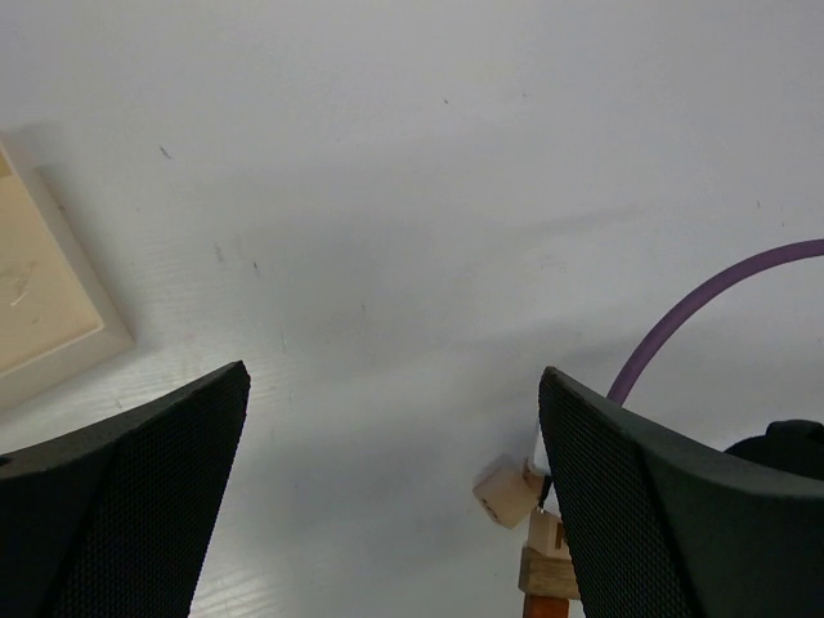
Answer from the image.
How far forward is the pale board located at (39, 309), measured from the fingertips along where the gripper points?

around 0.127 metres

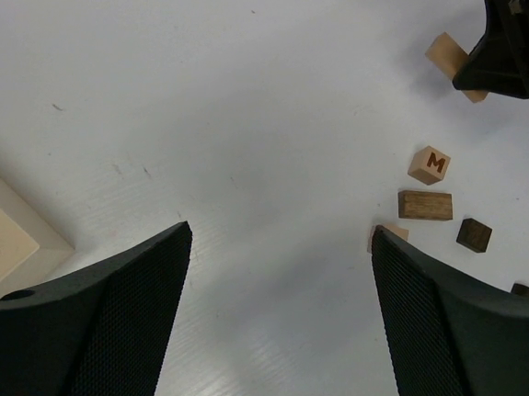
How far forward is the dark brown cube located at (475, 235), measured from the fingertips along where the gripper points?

around 0.136 metres

